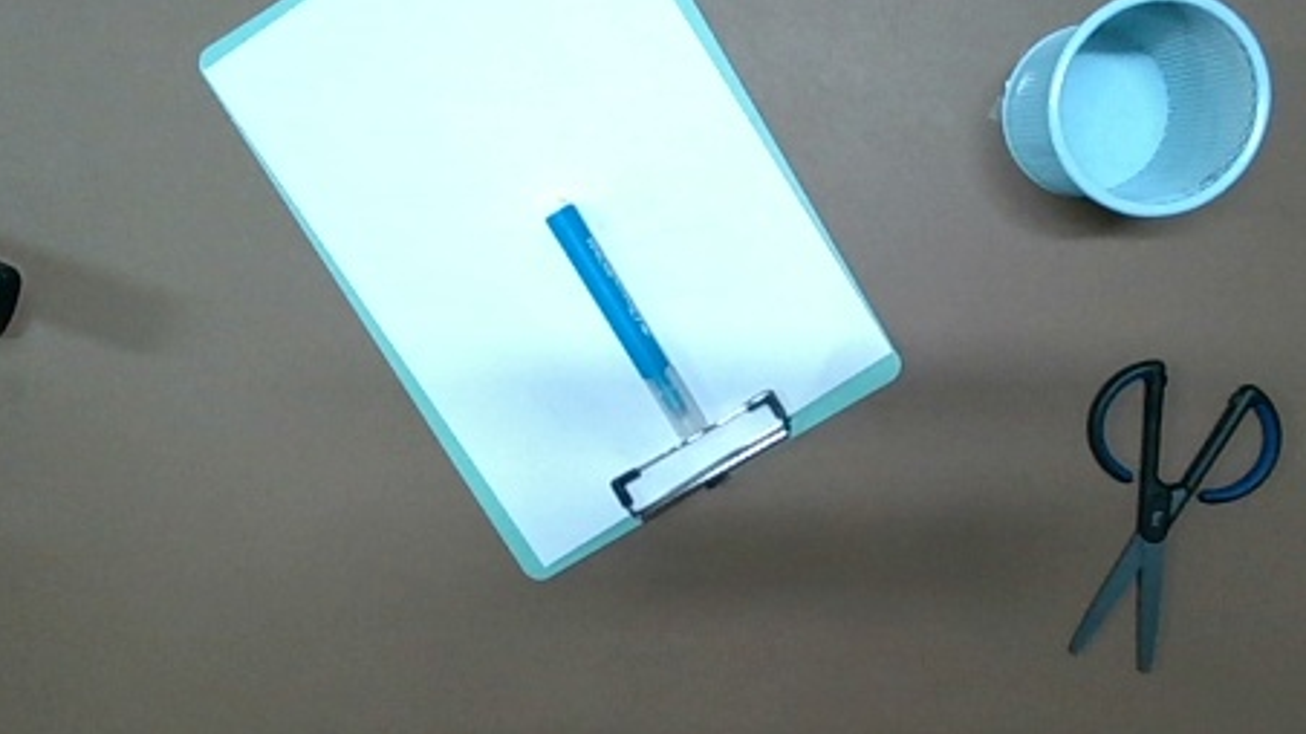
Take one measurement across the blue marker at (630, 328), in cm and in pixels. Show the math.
True span ≈ 13.1 cm
Edges: (558, 209), (696, 436)
Span in the image = √((696 − 558)² + (436 − 209)²) = 266 px
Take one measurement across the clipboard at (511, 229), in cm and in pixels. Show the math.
True span ≈ 22.2 cm
Edges: (361, 320), (745, 89)
Span in the image = √((745 − 361)² + (320 − 89)²) = 448 px
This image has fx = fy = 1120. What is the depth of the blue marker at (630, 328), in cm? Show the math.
Distance from the camera = focal length × true span / span in the image = 1120 × 13.1 / 266 = 55.2 cm
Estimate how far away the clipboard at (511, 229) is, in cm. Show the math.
Distance from the camera = focal length × true span / span in the image = 1120 × 22.2 / 448 = 55.5 cm
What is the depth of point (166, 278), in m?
0.556
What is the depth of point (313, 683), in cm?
59.1
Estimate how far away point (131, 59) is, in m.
0.539
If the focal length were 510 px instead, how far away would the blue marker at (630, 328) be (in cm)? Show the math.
Distance from the camera = focal length × true span / span in the image = 510 × 13.1 / 266 = 25.1 cm
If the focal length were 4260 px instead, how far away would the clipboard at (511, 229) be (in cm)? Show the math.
Distance from the camera = focal length × true span / span in the image = 4260 × 22.2 / 448 = 211.1 cm
